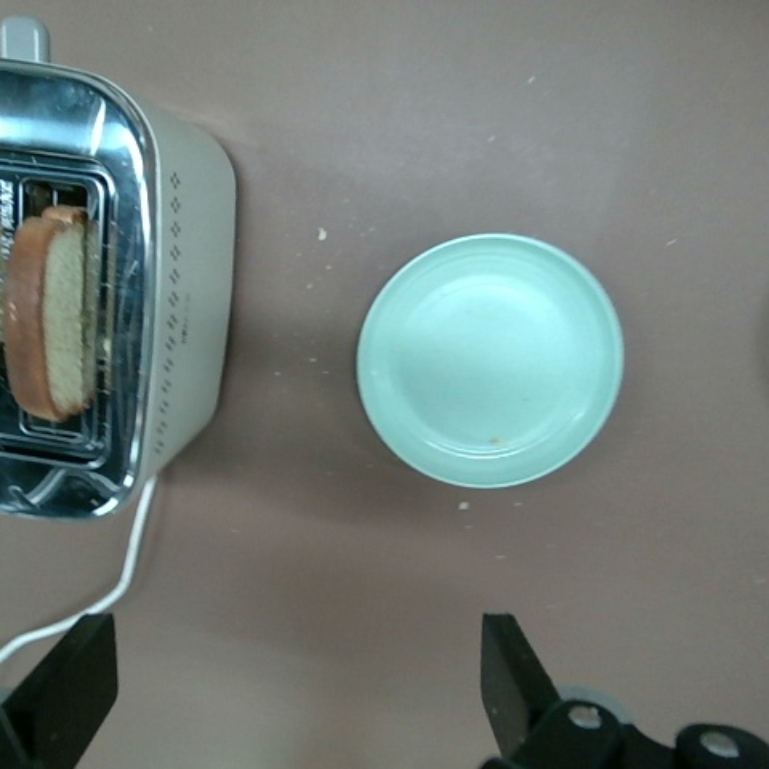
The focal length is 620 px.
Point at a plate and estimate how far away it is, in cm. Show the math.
Pixel: (489, 353)
Edges: (358, 361), (622, 361)
Span in pixels = 622 − 358 = 264 px
Physical span ≈ 20.1 cm
Distance = focal length × physical span / span in pixels = 620 × 20.1 / 264 = 47.2 cm
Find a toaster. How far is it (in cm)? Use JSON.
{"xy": [34, 132], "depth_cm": 30.8}
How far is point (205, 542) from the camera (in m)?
0.56
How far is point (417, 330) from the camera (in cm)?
49.0
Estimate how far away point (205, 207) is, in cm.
40.1
